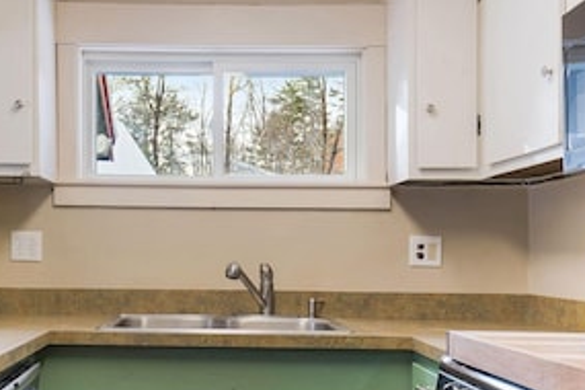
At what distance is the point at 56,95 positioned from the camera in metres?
2.40

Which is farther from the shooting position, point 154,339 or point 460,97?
point 460,97

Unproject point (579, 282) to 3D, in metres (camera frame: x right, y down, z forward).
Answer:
(0.85, 0.27, 2.16)

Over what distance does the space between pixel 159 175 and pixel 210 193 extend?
0.73 feet

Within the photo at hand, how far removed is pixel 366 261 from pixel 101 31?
1.24 meters

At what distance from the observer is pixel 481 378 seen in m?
1.37

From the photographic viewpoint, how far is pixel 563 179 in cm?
230

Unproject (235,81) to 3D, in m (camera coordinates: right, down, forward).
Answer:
(-0.22, -0.41, 2.62)

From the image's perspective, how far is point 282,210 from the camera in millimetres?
2501

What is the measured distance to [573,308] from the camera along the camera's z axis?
85.5 inches

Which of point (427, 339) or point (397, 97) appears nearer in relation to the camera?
point (427, 339)

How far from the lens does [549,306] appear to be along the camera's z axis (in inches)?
92.3

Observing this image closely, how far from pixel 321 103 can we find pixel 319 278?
0.66 meters

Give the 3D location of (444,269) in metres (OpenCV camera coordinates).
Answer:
(0.54, 0.28, 2.54)

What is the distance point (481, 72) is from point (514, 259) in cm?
70

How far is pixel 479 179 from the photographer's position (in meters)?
2.29

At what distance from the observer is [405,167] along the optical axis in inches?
91.1

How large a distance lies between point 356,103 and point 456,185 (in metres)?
0.47

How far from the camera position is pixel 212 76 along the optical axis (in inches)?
103

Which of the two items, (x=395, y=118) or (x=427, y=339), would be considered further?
(x=395, y=118)

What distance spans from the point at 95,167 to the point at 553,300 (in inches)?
64.2
